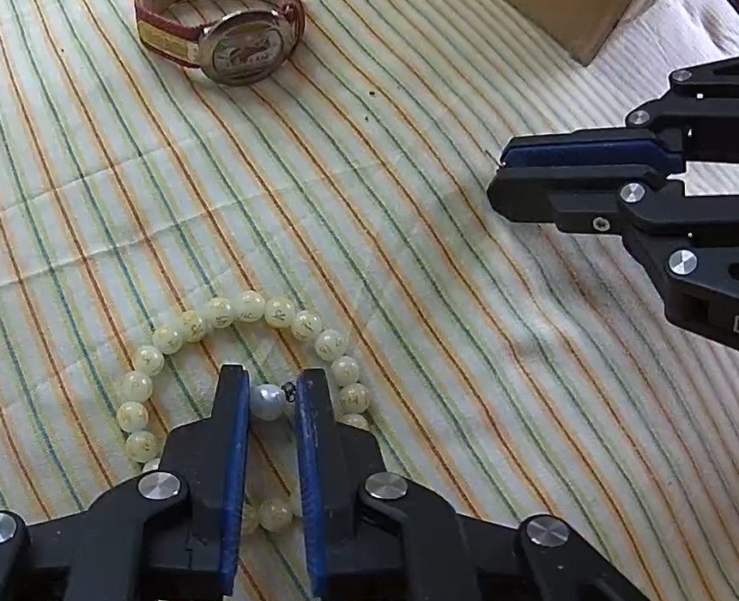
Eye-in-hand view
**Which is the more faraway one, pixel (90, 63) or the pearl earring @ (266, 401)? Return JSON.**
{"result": "pixel (90, 63)"}

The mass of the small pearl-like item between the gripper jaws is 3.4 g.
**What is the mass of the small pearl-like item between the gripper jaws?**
Its mass is 3.4 g.

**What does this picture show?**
Black robotic grippers with blue pads reach over a striped cloth, one with a small pearl-like item between its jaws above a pale bead bracelet, with a wristwatch lying nearby.

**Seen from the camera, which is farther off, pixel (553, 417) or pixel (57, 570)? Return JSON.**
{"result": "pixel (553, 417)"}

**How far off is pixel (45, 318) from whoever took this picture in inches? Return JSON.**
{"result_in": 4.6}

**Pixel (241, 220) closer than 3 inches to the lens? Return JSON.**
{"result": false}

